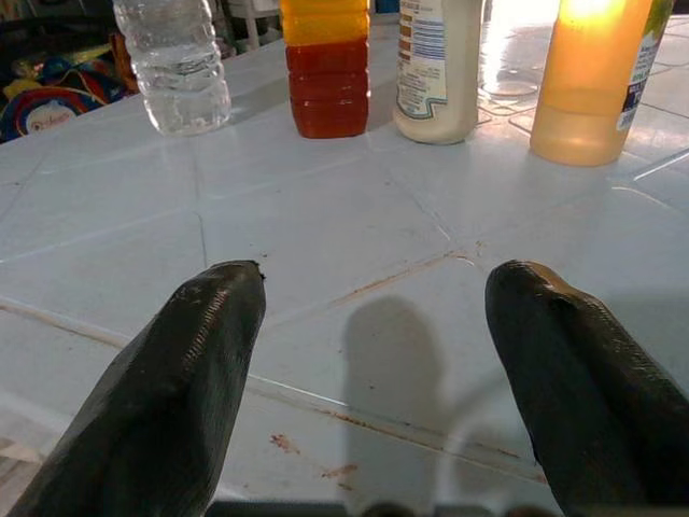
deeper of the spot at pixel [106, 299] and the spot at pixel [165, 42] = spot at pixel [165, 42]
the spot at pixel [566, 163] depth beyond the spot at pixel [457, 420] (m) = 0.131
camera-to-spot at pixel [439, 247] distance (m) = 0.203
